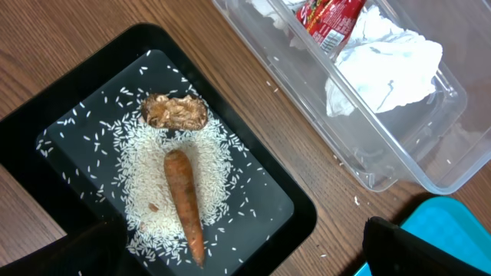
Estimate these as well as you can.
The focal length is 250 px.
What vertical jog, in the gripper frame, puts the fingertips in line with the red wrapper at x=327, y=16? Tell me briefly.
Should be 74 millimeters up.
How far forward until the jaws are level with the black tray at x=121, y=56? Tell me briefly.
196 millimeters in the pointing direction.
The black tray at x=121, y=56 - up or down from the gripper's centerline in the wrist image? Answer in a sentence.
Shift up.
